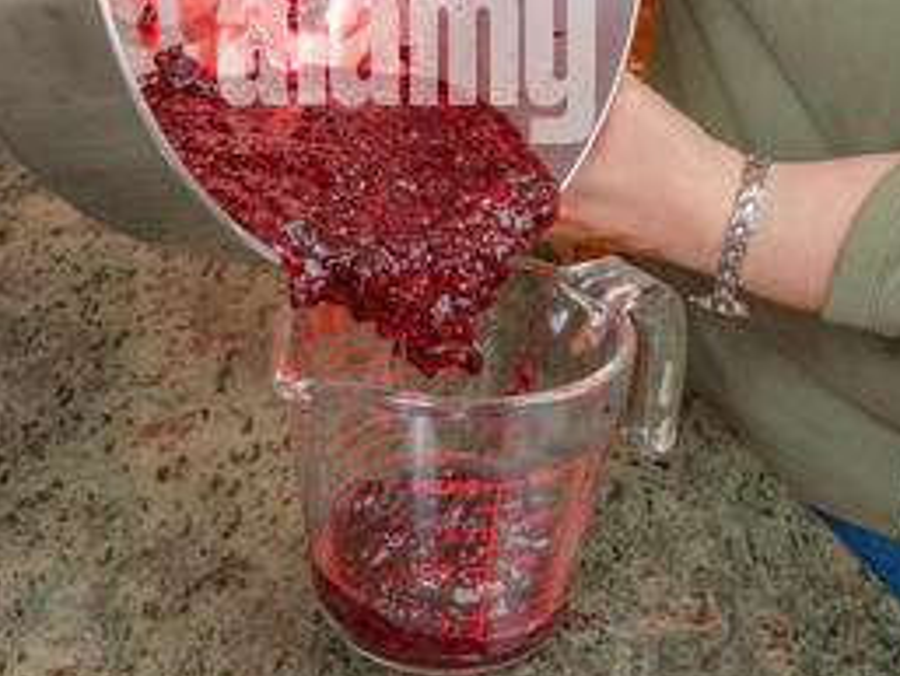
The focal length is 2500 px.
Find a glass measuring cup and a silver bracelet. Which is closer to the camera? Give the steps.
Glass measuring cup: pixel (474, 460), depth ≈ 84.7 cm
Silver bracelet: pixel (737, 243), depth ≈ 96.8 cm
Compare the depths: 84.7 < 96.8
Answer: glass measuring cup
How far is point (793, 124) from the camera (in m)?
1.05
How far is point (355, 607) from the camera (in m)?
0.85
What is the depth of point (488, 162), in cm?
85.3
